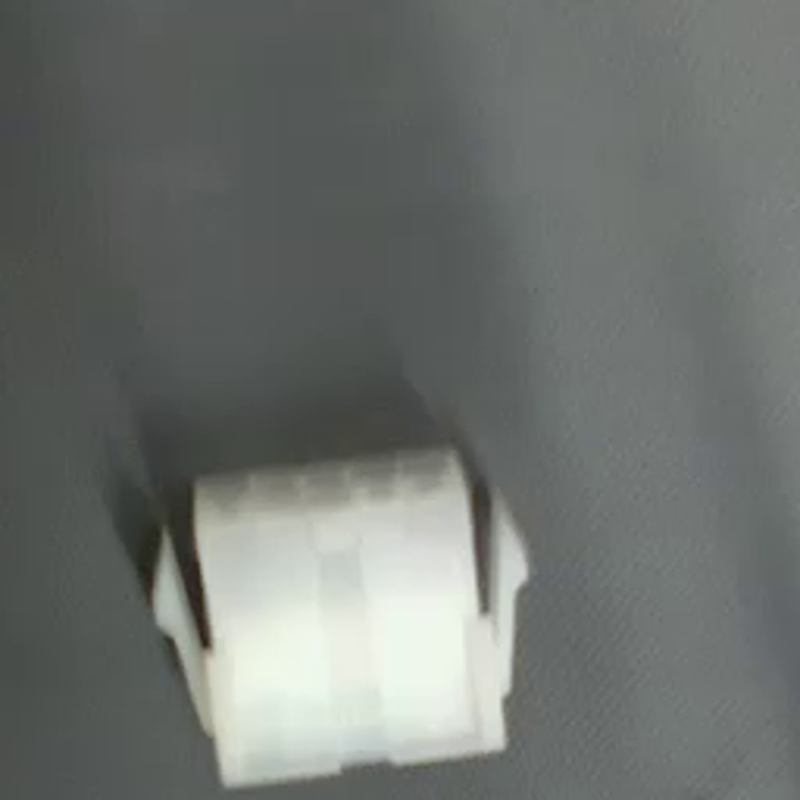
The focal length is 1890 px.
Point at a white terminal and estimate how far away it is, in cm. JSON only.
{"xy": [354, 642], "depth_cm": 16.2}
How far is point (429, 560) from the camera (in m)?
0.161
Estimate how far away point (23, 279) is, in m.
0.155
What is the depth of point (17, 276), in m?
0.155
